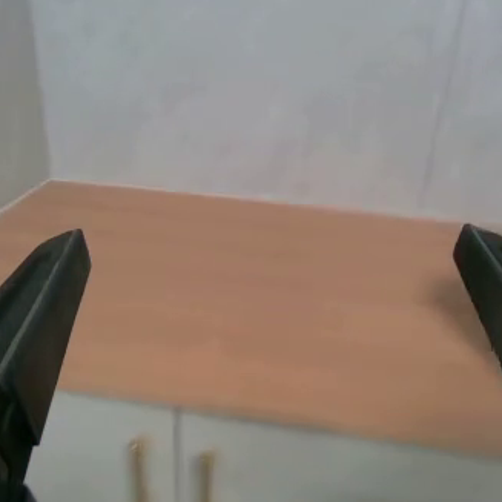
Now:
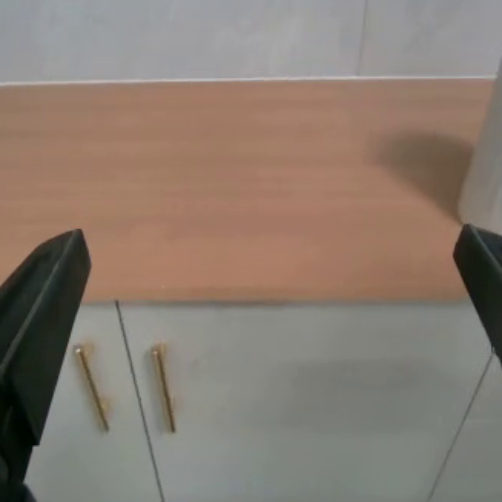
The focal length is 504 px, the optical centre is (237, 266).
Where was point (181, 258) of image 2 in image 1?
[239, 376]
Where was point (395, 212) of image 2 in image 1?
[442, 357]
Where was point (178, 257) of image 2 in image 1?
[237, 374]
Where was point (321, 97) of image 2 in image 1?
[382, 230]
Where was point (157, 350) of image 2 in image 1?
[204, 458]
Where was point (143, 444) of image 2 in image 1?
out of view
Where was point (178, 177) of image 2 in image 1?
[244, 294]
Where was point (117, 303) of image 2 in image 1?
[176, 410]
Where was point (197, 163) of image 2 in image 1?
[261, 282]
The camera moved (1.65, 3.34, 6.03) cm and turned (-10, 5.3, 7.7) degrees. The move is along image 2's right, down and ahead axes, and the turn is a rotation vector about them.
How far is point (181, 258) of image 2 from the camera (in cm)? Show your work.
In image 1: (239, 376)
Lens distortion: small
With the camera's turn undone = (239, 376) rotated by (10, -5.3, -7.7) degrees = (201, 289)
Parallax in y = 289 − 258 = 31 px
Pixels from centre = 289 − 266 = 23 px
Depth = (focal length × move down − pixels from centre × move ahead) / parallax = (504 × 3.34 − 23 × 6.03) / 31 = (1683.36 − 138.69) / 31 = 1544.67 / 31 = 49.8 cm
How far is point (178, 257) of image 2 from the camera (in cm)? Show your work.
In image 1: (237, 374)
Lens distortion: small
With the camera's turn undone = (237, 374) rotated by (10, -5.3, -7.7) degrees = (199, 287)
Parallax in y = 287 − 257 = 30 px
Pixels from centre = 287 − 266 = 21 px
Depth = (focal length × move down − pixels from centre × move ahead) / parallax = (504 × 3.34 − 21 × 6.03) / 30 = (1683.36 − 126.63) / 30 = 1556.73 / 30 = 51.9 cm
